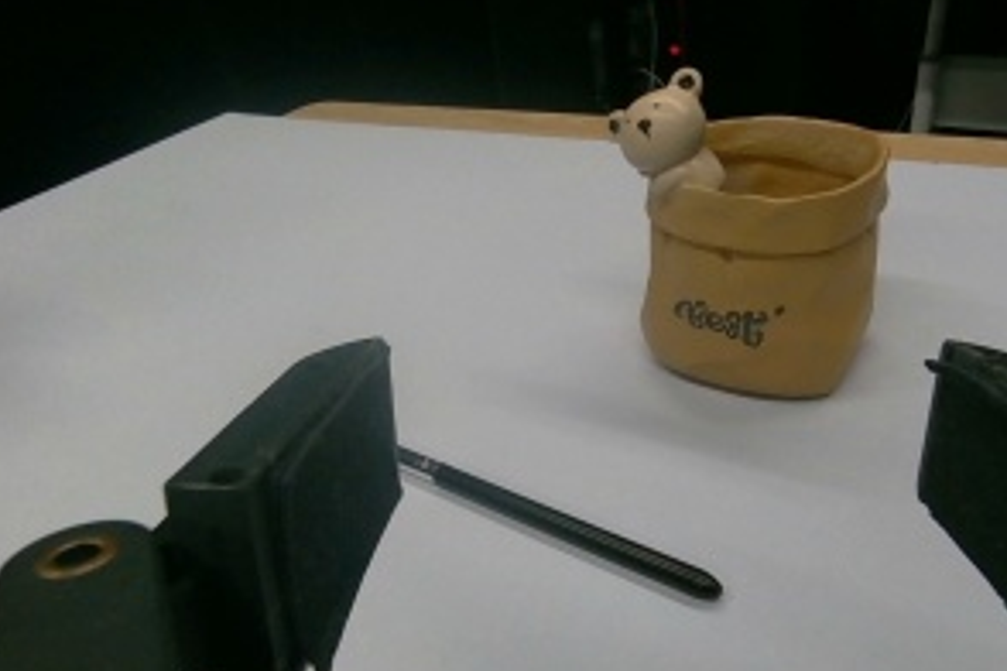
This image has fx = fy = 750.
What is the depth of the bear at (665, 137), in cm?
22.7
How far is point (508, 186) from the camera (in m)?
0.452
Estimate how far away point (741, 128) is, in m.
0.271
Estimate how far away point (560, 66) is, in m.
1.614
